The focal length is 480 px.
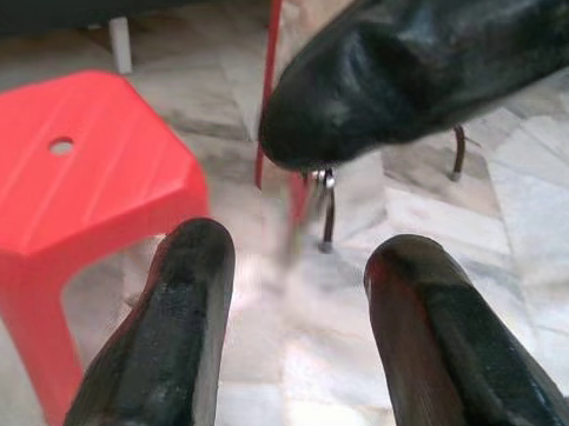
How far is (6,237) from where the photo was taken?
19.03 inches

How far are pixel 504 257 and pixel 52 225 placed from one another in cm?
101.2

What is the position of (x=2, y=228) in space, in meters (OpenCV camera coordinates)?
(-0.297, 0.017, 0.489)

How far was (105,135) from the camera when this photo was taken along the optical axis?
59.6 centimetres

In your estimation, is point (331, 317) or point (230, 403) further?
point (331, 317)

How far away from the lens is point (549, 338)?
1027 mm

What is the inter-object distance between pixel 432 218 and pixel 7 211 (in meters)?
0.962

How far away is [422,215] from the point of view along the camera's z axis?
119.6cm

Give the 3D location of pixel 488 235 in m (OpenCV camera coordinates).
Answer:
(0.497, 0.057, 1.188)

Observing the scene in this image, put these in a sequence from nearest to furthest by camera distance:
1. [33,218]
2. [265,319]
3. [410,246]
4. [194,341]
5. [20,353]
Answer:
[194,341]
[410,246]
[33,218]
[20,353]
[265,319]

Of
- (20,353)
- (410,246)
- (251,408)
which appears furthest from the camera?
(251,408)

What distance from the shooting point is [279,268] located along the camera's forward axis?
1038 millimetres

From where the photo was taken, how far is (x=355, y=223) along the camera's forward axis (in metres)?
1.152

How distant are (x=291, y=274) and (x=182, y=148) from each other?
50.0 cm

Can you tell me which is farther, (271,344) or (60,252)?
(271,344)

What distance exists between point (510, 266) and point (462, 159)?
1.080 ft

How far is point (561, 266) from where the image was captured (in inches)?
45.70

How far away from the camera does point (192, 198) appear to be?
1.966 feet

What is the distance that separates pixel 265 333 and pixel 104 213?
0.505 meters

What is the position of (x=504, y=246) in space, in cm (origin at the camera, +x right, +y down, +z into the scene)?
(53.0, 8.2, 117.3)

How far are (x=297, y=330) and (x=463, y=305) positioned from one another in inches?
35.82

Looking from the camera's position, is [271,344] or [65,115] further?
[271,344]

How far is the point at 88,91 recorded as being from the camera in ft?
2.127
